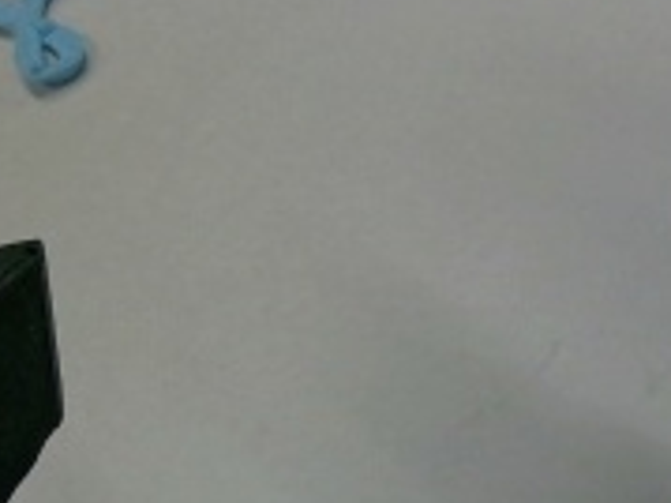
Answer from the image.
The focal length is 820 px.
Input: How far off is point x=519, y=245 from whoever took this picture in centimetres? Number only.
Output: 17.2
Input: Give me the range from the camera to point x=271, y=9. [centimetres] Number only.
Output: 24.4
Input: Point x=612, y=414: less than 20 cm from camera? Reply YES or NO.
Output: YES
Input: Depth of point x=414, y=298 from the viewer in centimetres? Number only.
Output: 17.2
